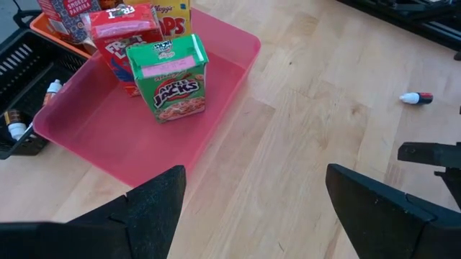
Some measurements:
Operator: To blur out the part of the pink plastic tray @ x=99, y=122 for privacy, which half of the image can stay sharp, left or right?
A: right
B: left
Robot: A
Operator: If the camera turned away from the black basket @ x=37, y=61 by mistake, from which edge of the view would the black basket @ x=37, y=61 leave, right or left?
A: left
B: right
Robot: A
